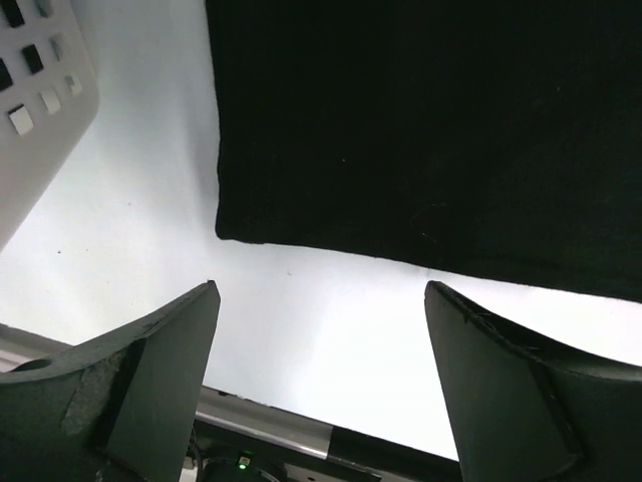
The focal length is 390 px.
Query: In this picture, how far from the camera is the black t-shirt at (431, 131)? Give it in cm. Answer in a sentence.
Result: The black t-shirt at (431, 131) sits 12.3 cm from the camera.
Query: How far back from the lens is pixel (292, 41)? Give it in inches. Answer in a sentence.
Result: The camera sees pixel (292, 41) at a depth of 4.6 in.
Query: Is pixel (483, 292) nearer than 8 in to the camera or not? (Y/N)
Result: Y
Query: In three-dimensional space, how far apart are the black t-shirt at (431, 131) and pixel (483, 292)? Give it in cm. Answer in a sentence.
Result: The estimated distance from pixel (483, 292) to the black t-shirt at (431, 131) is 7.4 cm.
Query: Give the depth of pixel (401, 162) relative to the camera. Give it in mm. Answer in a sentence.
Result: Measured from the camera, pixel (401, 162) is 131 mm away.
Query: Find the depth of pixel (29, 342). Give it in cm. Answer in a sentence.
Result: The z-distance from the camera to pixel (29, 342) is 28.0 cm.
